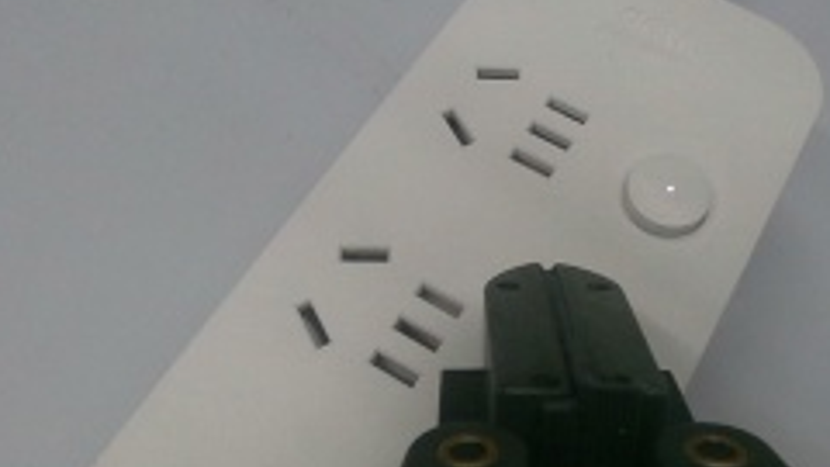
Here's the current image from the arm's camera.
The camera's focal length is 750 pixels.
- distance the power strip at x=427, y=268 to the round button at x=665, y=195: 1.6 in.
